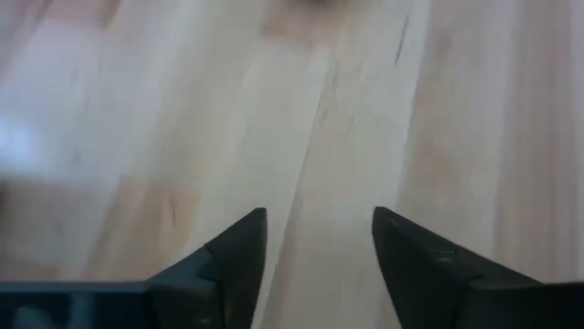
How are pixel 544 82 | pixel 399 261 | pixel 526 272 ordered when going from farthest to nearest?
pixel 544 82
pixel 526 272
pixel 399 261

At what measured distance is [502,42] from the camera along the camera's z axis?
0.160 m

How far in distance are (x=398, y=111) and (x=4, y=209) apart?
0.205 meters

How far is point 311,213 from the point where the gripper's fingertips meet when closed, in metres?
0.031

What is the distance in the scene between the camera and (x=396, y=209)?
13.9 centimetres

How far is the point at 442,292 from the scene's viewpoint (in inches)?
2.55

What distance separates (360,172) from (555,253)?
93 mm

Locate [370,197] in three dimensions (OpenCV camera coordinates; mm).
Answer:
(36, 15, 141)

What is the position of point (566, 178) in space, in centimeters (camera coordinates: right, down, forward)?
(12.9, 0.5, 13.9)

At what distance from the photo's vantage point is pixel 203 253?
69mm

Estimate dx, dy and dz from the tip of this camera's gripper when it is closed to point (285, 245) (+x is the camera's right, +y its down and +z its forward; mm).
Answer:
(-14, 17, 27)

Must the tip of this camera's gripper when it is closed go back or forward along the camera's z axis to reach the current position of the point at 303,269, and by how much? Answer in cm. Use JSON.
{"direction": "forward", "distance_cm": 2.4}

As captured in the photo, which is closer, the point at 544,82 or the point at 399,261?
the point at 399,261

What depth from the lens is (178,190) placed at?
5.74 inches

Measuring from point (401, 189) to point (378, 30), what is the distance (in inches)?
3.57

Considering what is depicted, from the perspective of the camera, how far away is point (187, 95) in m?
0.159

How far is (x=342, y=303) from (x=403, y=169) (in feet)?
0.225

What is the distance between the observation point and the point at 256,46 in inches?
6.53

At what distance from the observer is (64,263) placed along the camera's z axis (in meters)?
0.139

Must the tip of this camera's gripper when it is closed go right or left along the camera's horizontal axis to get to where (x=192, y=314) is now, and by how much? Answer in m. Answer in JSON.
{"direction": "left", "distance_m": 0.026}

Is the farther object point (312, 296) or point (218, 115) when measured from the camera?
point (218, 115)

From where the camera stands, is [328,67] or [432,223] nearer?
[432,223]

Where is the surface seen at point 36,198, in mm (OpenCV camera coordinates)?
(-131, 16, 148)

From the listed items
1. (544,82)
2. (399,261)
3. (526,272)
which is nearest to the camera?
(399,261)

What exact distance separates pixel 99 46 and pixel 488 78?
0.716ft

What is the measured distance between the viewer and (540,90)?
15.1cm

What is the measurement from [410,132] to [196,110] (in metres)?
0.111
